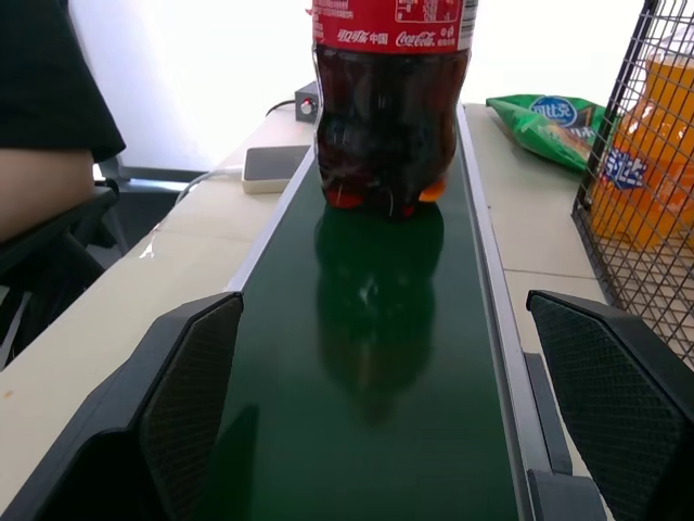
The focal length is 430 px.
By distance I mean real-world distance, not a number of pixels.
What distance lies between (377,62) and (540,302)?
0.359 ft

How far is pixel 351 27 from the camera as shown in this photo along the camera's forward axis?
0.155 metres

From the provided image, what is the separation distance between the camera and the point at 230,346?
92mm

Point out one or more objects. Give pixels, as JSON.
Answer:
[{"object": "green conveyor", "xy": [370, 358]}]

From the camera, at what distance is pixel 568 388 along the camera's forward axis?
0.085 metres

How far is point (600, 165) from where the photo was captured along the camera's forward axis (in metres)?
0.299

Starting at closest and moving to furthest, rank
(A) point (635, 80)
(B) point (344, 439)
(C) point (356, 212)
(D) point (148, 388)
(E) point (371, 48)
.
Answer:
1. (D) point (148, 388)
2. (B) point (344, 439)
3. (E) point (371, 48)
4. (C) point (356, 212)
5. (A) point (635, 80)

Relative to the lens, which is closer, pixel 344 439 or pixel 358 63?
pixel 344 439

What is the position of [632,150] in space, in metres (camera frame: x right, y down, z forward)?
(0.180, -0.071, 0.266)

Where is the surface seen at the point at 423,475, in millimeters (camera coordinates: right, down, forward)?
(17, 48, 95)

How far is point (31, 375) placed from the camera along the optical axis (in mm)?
214

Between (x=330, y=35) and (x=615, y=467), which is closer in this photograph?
(x=615, y=467)

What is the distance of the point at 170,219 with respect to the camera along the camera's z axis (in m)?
0.345

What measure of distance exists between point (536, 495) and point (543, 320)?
1.45 inches

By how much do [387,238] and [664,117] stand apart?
0.191 m

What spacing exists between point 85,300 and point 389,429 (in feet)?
0.765

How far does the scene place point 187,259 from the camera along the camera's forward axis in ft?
0.973

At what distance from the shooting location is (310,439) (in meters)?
0.099
